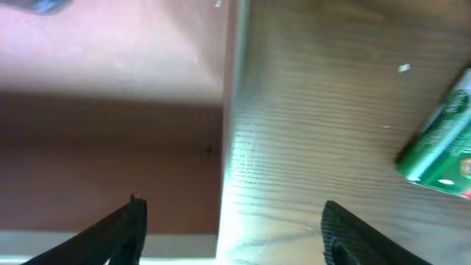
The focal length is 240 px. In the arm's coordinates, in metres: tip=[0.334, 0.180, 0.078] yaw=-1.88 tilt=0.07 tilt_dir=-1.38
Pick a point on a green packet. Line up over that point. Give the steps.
Green packet: at (434, 166)
Spot straight below the gripper: (226, 131)
Error right in the picture ≈ 0.146 m
Error up in the picture ≈ -0.019 m
Picture right, in the arm's axes = (cos(yaw), sin(yaw)) = (cos(-1.88), sin(-1.88)) = (-0.304, -0.953)
Picture up, in the arm's axes = (-sin(yaw), cos(yaw)) = (0.953, -0.304)
Move = error right × picture right + error up × picture up = 0.146 × (-0.304, -0.953) + (-0.019) × (0.953, -0.304) = (-0.062, -0.133) m
Target = tip + move = (0.334, 0.180) + (-0.062, -0.133) = (0.272, 0.047) m
Length of the move = √((-0.062)² + (-0.133)²) = 0.147 m
Lined up before the move (within 0.02 m)? 0.147 ≥ 0.02, so no
